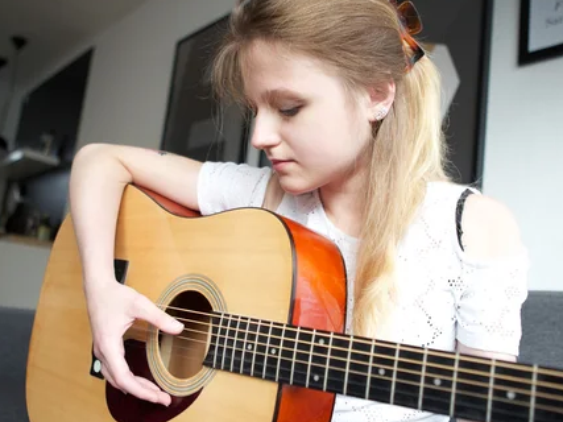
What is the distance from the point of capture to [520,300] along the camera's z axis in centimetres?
67

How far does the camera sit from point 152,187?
1.09m

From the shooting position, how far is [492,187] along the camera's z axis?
4.70 feet

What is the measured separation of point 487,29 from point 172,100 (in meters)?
1.78

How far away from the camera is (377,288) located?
73 centimetres

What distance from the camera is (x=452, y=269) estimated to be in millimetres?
741

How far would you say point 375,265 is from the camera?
75 centimetres

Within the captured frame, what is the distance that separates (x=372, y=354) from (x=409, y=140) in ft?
1.35

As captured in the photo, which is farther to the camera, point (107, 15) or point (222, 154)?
point (107, 15)

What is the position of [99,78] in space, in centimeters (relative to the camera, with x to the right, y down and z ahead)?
(-135, -98, 381)

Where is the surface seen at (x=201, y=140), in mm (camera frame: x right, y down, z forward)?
(-399, -349, 2551)

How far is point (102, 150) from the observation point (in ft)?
3.61

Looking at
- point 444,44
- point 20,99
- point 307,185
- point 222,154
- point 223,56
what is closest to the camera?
point 307,185

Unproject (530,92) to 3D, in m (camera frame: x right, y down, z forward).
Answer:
(0.67, -0.32, 1.40)

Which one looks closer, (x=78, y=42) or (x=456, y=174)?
(x=456, y=174)

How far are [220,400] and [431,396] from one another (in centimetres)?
30

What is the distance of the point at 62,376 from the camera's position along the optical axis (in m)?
0.99

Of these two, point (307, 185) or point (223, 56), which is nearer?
point (307, 185)

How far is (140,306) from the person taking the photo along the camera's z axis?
0.79 metres

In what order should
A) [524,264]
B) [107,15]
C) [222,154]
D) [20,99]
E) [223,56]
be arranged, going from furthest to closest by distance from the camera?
[20,99] → [107,15] → [222,154] → [223,56] → [524,264]

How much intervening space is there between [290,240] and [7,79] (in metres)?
5.65

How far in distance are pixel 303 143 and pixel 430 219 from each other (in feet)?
0.74

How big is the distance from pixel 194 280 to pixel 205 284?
31mm
